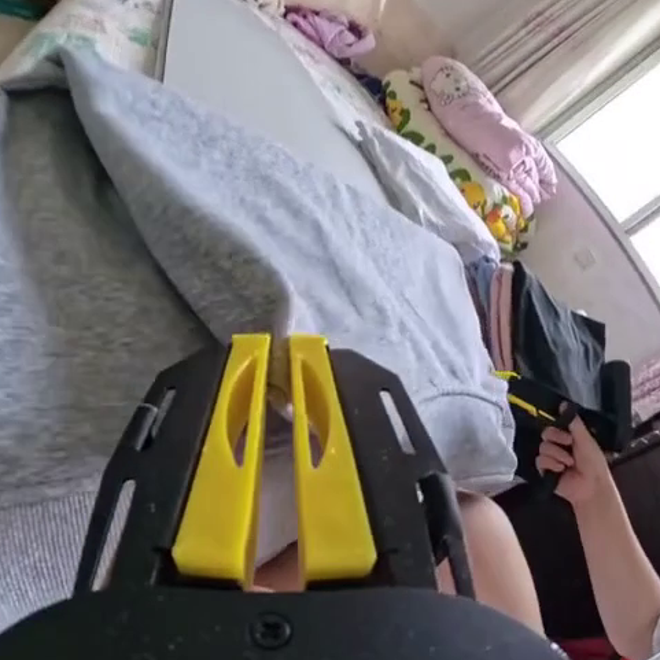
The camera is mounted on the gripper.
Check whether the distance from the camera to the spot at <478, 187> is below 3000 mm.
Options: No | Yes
Yes
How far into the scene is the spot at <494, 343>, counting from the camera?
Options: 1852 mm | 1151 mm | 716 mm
716 mm
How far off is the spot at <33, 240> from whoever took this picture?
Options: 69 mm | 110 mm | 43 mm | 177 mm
177 mm
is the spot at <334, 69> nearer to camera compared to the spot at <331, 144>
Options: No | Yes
No
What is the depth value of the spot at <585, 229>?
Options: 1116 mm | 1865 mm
1865 mm
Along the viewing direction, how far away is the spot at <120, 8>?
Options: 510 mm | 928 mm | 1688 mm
510 mm
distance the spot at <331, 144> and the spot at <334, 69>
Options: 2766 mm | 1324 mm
1324 mm
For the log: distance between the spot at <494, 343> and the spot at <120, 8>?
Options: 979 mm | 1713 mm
979 mm
